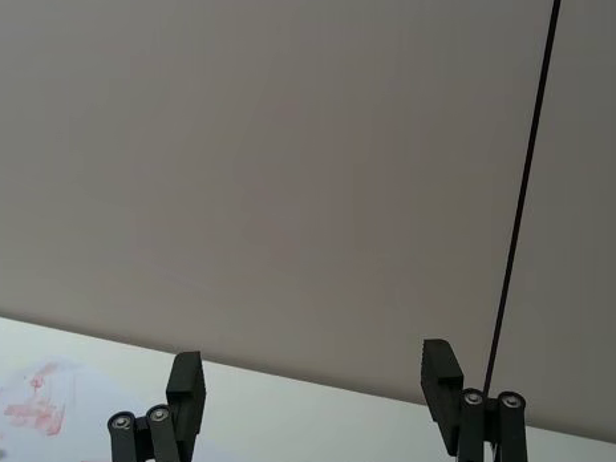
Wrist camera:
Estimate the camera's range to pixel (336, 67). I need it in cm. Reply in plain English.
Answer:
The camera sees pixel (336, 67) at a depth of 36.9 centimetres.
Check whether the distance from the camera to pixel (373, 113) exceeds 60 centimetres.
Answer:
No.
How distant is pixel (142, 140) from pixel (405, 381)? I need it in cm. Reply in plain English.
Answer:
Measured in 3D, the distance from pixel (405, 381) to pixel (142, 140) is 31.4 centimetres.
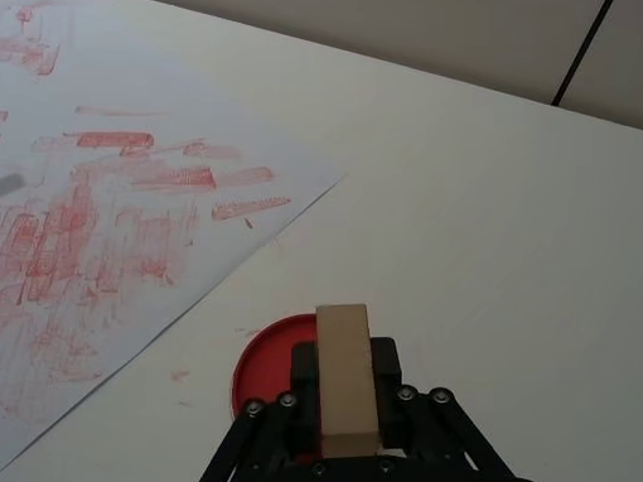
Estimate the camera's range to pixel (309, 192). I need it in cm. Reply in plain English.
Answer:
The camera sees pixel (309, 192) at a depth of 28.9 centimetres.
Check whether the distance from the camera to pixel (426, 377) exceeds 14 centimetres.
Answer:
Yes.
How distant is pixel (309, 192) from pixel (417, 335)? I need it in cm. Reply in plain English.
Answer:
Measured in 3D, the distance from pixel (417, 335) to pixel (309, 192) is 10.4 centimetres.
